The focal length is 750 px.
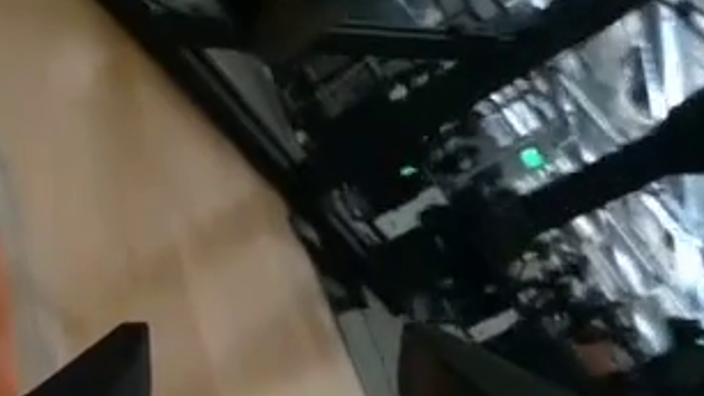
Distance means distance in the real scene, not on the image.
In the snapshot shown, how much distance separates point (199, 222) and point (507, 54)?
0.337m

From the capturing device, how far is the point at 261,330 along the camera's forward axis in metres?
0.423

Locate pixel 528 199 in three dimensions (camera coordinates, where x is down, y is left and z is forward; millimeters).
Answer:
(2, -183, 851)

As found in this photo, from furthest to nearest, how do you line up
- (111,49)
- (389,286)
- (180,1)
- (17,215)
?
(389,286), (180,1), (111,49), (17,215)

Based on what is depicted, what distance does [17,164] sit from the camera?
26.1cm

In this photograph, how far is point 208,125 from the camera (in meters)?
0.570

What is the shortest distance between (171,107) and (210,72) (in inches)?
2.97

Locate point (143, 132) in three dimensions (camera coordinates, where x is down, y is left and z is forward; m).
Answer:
(-0.038, 0.120, 0.418)

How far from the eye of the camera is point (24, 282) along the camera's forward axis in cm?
22.5

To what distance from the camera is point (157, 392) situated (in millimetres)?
269

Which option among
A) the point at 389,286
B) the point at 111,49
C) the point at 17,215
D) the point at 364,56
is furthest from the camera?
the point at 389,286

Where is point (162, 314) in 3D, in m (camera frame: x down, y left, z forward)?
(0.050, 0.082, 0.310)

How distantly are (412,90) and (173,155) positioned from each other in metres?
0.272

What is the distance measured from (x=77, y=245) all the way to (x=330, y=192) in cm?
41.8

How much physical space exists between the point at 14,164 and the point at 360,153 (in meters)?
0.433

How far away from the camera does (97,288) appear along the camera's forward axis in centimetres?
27.0

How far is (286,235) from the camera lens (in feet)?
2.013

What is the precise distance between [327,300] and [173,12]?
0.851 feet

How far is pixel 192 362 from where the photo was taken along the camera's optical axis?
312 mm

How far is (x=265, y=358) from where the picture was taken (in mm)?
402

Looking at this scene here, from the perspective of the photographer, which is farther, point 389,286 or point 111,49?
point 389,286

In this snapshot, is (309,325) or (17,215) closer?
(17,215)
